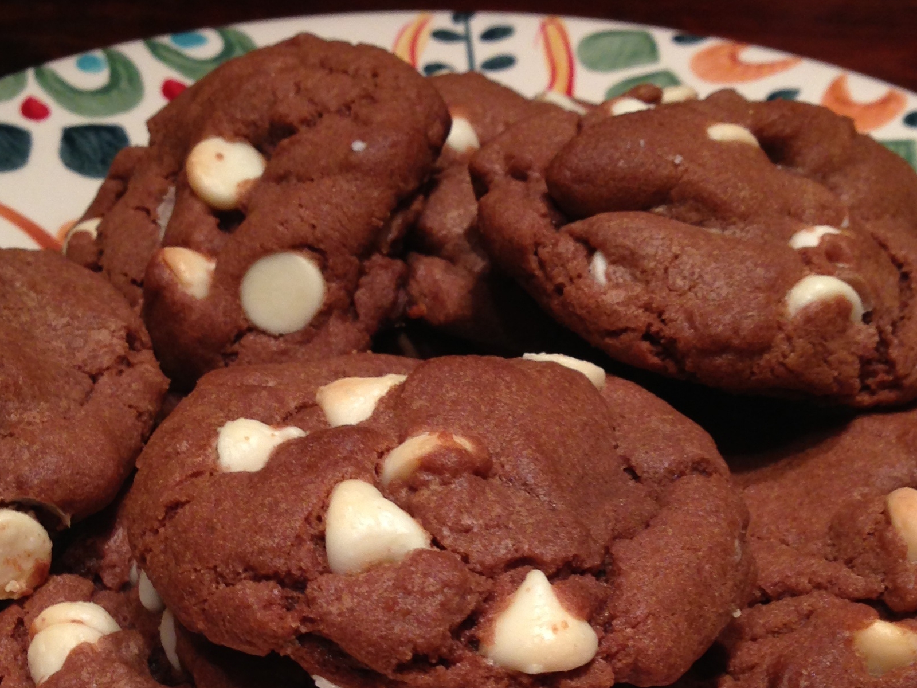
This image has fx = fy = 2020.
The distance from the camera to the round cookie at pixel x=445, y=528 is 9.4 in.
